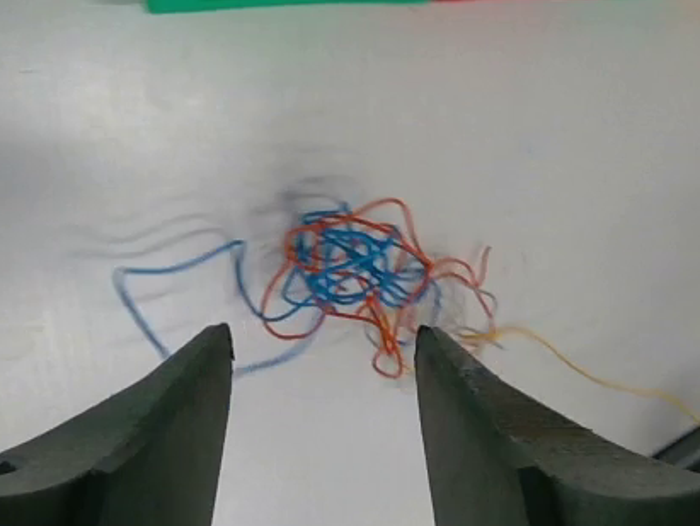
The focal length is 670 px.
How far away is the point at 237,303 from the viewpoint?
29.6 cm

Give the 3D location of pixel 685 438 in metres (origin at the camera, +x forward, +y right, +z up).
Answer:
(0.651, 0.324, -0.169)

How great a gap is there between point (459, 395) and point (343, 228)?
22.0 centimetres

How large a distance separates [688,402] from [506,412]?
2.025 feet

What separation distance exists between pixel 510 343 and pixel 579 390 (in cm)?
10.6

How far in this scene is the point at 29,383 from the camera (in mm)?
250

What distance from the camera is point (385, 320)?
1.164 ft

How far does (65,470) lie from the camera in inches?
2.74

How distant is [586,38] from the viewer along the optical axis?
1.281 ft

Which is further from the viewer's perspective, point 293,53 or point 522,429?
point 293,53

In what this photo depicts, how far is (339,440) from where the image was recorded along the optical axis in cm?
36.1

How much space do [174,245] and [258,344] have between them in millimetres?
66

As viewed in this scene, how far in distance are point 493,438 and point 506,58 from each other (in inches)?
12.07

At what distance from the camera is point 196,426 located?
108 millimetres

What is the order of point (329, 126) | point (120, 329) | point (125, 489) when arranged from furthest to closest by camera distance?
1. point (329, 126)
2. point (120, 329)
3. point (125, 489)

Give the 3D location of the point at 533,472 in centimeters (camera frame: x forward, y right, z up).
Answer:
(7.0, 1.9, -2.2)

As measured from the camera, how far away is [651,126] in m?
0.458

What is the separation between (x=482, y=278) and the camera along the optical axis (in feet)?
1.295

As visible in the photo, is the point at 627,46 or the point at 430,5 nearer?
the point at 430,5

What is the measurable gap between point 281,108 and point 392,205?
8.2 cm

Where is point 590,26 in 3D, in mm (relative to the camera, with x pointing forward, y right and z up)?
(390, 139, 137)

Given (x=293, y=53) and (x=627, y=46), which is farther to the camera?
(x=627, y=46)

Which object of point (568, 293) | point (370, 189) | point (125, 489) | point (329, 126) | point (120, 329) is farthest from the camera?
point (568, 293)
